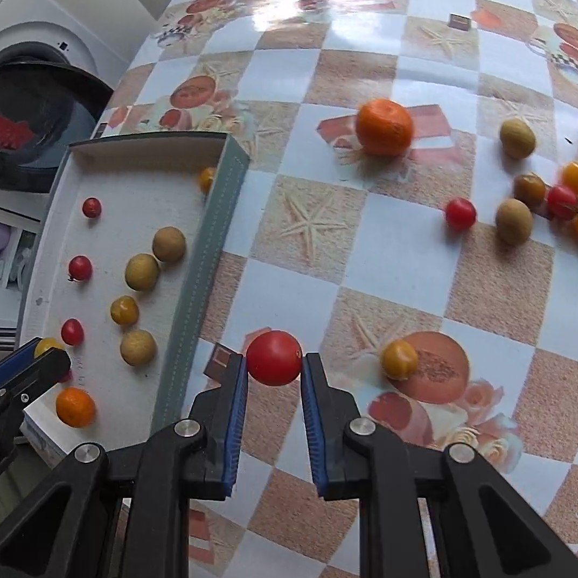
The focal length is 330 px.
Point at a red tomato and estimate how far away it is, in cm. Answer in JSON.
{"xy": [273, 357], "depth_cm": 11.5}
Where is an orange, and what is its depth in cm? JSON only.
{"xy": [76, 407], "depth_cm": 22.9}
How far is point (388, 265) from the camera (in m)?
0.192
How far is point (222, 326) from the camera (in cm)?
22.6
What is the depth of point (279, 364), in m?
0.115
